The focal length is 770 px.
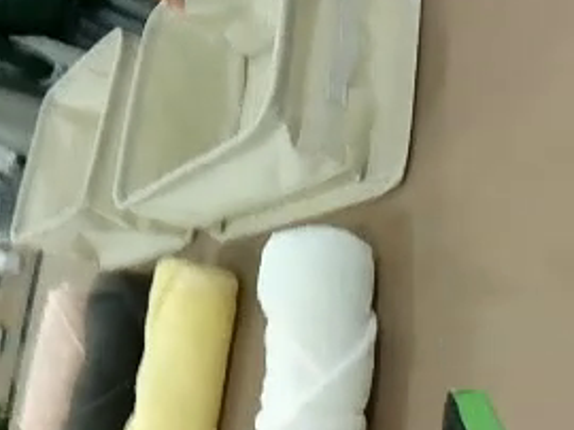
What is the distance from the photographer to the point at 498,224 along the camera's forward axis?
480 mm

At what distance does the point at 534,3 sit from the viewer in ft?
1.637

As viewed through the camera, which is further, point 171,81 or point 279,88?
point 171,81

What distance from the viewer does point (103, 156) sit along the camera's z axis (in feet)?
2.509

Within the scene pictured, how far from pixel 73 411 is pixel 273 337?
1.175 feet

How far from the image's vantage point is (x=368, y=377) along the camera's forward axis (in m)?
0.508

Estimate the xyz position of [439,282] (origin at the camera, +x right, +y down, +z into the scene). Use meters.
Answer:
(0.102, 0.045, 0.508)

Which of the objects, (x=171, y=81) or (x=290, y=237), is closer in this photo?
(x=290, y=237)

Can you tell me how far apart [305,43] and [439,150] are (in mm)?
121

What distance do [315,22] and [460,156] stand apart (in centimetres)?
14.3

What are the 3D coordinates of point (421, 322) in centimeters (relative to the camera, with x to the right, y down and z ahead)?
(9.1, 7.2, 51.1)

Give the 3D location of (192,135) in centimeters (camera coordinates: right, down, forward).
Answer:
(-9.5, -8.0, 76.8)

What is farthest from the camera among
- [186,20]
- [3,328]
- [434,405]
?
[3,328]

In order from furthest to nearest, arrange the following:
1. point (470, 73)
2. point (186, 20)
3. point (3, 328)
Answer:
point (3, 328) > point (186, 20) > point (470, 73)

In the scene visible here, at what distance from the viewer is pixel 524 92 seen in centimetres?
48.7

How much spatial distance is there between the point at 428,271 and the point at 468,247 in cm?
3.7

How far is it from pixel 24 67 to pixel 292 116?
1850 mm

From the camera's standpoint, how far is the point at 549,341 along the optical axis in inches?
16.61

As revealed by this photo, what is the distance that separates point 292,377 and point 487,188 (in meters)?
0.177

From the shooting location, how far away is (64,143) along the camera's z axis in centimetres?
100.2

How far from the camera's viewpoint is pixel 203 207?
659mm

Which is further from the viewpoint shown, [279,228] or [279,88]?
[279,228]

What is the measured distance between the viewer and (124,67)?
2.586ft
